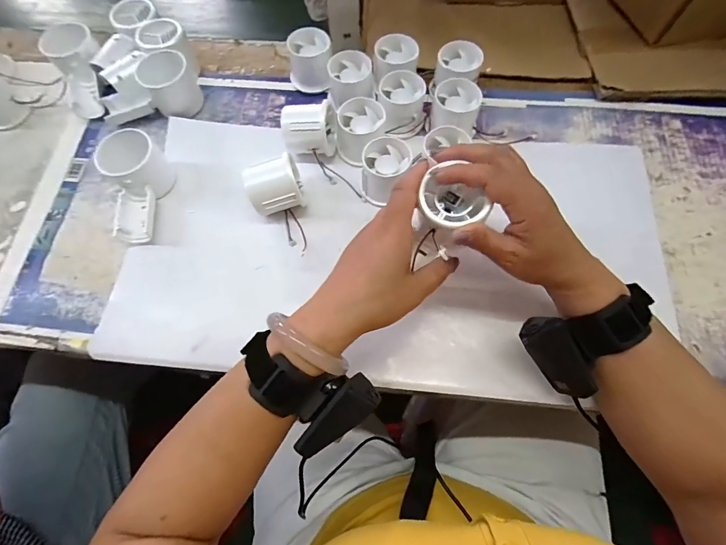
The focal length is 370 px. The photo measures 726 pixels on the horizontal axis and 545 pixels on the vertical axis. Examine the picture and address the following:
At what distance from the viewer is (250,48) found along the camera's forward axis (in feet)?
1.672

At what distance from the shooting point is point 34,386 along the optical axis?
20.24 inches

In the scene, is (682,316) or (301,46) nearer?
(682,316)

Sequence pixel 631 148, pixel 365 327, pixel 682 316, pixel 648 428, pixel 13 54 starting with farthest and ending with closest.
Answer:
1. pixel 13 54
2. pixel 631 148
3. pixel 682 316
4. pixel 648 428
5. pixel 365 327

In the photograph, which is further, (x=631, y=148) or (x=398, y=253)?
(x=631, y=148)

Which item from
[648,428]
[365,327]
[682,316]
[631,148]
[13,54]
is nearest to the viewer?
[365,327]

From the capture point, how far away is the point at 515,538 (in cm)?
22.6

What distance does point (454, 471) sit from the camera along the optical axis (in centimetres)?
44.7

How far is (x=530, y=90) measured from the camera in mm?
468

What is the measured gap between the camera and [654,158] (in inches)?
16.48

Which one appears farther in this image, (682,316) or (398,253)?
(682,316)

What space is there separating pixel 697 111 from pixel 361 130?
0.411 meters

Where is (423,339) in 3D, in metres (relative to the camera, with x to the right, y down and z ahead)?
(0.058, 0.065, 0.358)

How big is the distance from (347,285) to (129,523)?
8.37 inches

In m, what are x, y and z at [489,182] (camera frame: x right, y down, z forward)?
(0.091, -0.065, 0.268)

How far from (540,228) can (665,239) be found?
0.222m

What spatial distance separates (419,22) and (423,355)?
19.09 inches

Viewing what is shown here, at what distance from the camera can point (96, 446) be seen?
0.499 meters

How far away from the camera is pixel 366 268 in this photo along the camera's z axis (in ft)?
0.863

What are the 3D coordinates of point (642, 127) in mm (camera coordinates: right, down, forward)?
(328, -170, 432)

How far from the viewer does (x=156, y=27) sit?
449 mm

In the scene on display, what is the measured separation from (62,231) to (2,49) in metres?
0.331

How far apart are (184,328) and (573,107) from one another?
20.10 inches
